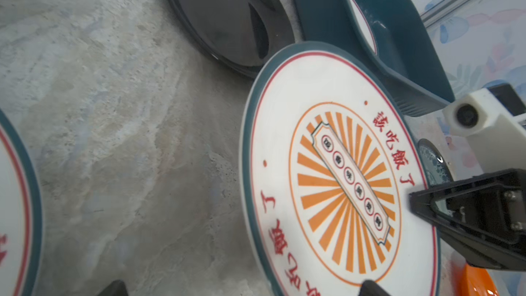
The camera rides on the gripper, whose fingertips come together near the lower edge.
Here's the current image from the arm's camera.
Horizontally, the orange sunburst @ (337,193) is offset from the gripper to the right.
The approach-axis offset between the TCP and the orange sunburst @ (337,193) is 64 millimetres.
